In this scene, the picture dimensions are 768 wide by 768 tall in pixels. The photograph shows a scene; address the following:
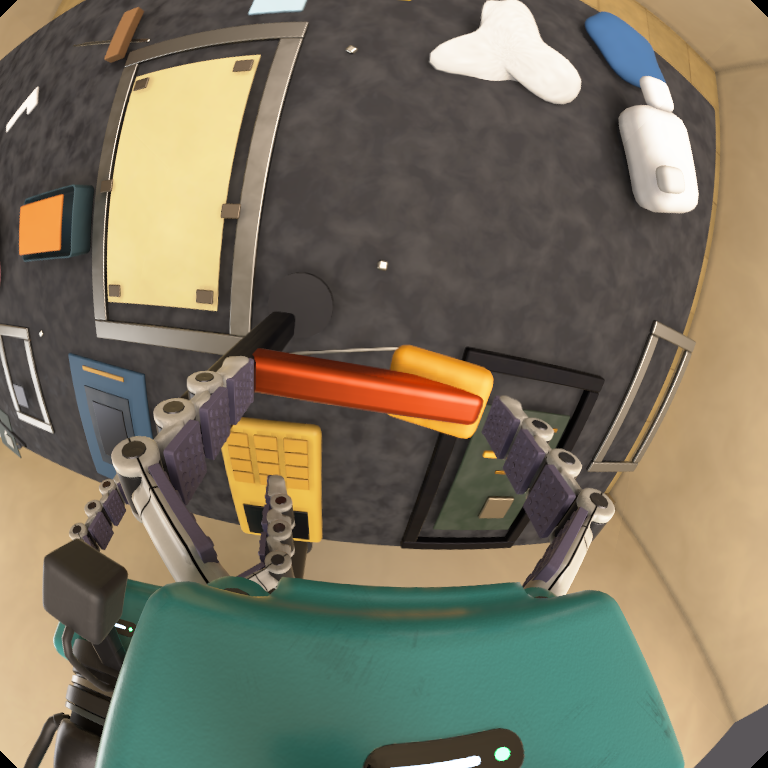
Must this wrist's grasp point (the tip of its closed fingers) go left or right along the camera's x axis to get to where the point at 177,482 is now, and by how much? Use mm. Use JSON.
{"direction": "left", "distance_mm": 57}

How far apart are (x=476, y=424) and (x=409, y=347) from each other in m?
0.079

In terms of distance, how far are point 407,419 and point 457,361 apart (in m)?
0.061

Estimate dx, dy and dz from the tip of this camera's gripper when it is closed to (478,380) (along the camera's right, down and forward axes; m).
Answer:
(0.072, -0.009, 0.075)

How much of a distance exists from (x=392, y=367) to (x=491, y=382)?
75 millimetres

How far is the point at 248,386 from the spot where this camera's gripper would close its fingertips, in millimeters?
59

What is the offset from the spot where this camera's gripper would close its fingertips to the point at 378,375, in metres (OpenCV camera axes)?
(0.000, -0.012, 0.071)

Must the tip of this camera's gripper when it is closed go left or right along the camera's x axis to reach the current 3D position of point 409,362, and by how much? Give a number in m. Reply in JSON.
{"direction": "right", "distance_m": 0.023}

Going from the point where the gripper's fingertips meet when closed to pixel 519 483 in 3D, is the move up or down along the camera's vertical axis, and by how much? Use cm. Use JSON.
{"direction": "down", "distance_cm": 3.4}

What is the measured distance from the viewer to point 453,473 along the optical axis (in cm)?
56.6

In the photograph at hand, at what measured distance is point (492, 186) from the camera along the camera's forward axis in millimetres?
358

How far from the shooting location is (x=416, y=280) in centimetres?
41.5

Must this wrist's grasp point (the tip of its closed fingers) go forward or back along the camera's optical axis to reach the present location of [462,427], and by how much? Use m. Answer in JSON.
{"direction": "forward", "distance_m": 0.091}

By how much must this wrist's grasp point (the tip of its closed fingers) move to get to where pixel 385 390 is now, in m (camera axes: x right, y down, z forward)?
(0.005, -0.002, 0.068)

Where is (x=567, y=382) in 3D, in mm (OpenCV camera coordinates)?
(305, -2, 472)

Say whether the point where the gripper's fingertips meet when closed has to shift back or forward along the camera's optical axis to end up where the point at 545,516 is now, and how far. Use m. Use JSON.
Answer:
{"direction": "back", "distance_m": 0.052}

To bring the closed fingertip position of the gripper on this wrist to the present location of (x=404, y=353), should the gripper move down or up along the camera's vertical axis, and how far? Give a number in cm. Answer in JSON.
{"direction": "up", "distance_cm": 2.9}

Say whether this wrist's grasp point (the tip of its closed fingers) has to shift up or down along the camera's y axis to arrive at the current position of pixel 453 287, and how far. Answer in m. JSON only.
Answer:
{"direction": "up", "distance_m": 0.140}

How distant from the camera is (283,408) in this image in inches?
19.32

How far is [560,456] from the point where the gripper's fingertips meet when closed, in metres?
0.086
